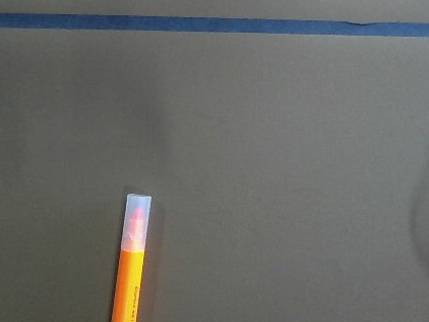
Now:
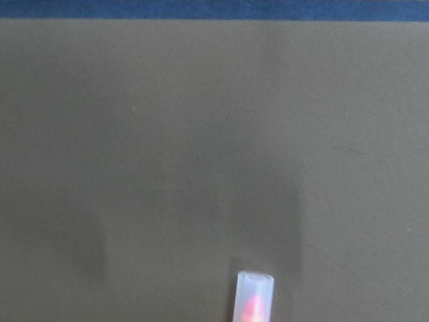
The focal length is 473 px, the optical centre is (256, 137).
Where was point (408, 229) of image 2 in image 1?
[240, 166]
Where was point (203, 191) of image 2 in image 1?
[105, 141]
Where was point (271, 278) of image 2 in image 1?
[150, 197]
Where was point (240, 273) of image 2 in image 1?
[129, 194]
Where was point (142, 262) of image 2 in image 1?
[63, 188]
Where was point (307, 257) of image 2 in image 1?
[174, 184]
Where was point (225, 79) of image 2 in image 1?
[120, 68]
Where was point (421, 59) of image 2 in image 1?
[249, 57]
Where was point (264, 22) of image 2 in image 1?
[147, 32]
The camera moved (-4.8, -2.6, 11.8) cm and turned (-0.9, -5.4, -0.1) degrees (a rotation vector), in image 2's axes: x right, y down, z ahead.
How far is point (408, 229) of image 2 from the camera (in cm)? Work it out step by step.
Same point in image 1: (240, 166)
Lens distortion: small
Corrected for the turn = (240, 166) rotated by (0.9, 5.4, 0.1) degrees = (285, 159)
Shift in x = 285 - 408 = -123 px
Pixels from centre = 285 - 256 = 29 px
Depth = (focal length · move right - pixels from centre · move ahead) / shift = (473 · (-4.8) - 29 · 11.8) / (-123) = (-2270.4 - 342.2) / (-123) = -2612.6 / (-123) = 21.2 cm
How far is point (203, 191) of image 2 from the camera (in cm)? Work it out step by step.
Same point in image 1: (105, 141)
Lens distortion: small
Corrected for the turn = (105, 141) rotated by (0.9, 5.4, 0.1) degrees = (153, 133)
Shift in y = 133 - 191 = -58 px
Pixels from centre = 133 - 137 = -4 px
Depth = (focal length · move down - pixels from centre · move ahead) / shift = (473 · (-2.6) - (-4) · 11.8) / (-58) = (-1229.8 - (-47.2)) / (-58) = -1182.6 / (-58) = 20.4 cm
